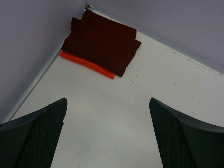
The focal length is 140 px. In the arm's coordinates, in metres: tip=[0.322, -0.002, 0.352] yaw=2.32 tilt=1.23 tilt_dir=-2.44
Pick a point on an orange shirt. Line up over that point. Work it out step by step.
Orange shirt: at (87, 63)
Where the gripper would land: (96, 129)
Error right in the picture ≈ -0.046 m
Error up in the picture ≈ 0.233 m
Picture right, in the arm's axes = (cos(yaw), sin(yaw)) = (cos(2.32), sin(2.32)) = (-0.681, 0.732)
Picture up, in the arm's axes = (-sin(yaw), cos(yaw)) = (-0.732, -0.681)
Move = error right × picture right + error up × picture up = -0.046 × (-0.681, 0.732) + 0.233 × (-0.732, -0.681) = (-0.139, -0.192) m
New position = tip + move = (0.322, -0.002) + (-0.139, -0.192) = (0.183, -0.194) m
Length of the move = √((-0.139)² + (-0.192)²) = 0.237 m
Already lined up (within 0.02 m)? 0.237 ≥ 0.02, so no
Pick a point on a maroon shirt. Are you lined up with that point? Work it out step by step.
Maroon shirt: at (101, 41)
Where the gripper would land: (96, 129)
Error right in the picture ≈ 0.001 m
Error up in the picture ≈ 0.320 m
Picture right, in the arm's axes = (cos(yaw), sin(yaw)) = (cos(2.32), sin(2.32)) = (-0.681, 0.732)
Picture up, in the arm's axes = (-sin(yaw), cos(yaw)) = (-0.732, -0.681)
Move = error right × picture right + error up × picture up = 0.001 × (-0.681, 0.732) + 0.320 × (-0.732, -0.681) = (-0.235, -0.217) m
New position = tip + move = (0.322, -0.002) + (-0.235, -0.217) = (0.087, -0.219) m
Length of the move = √((-0.235)² + (-0.217)²) = 0.320 m
Lined up (within 0.02 m)? 0.320 ≥ 0.02, so no
